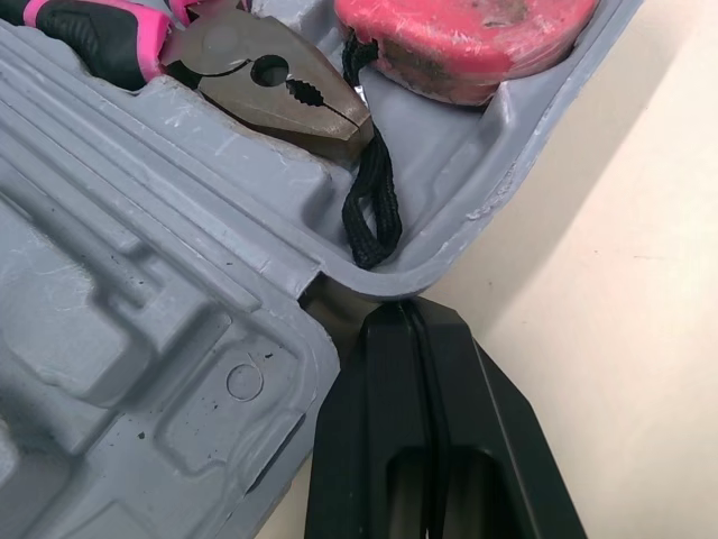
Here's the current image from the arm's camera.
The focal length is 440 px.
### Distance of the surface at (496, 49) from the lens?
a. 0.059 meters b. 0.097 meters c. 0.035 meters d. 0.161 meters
b

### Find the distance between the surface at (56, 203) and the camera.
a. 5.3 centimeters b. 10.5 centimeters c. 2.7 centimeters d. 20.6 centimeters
b

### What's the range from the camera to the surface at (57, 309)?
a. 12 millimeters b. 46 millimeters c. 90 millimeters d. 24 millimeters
c

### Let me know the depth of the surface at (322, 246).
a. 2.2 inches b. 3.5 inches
b

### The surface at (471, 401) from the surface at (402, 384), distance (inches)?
0.4 inches.

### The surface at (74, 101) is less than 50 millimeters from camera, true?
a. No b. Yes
a

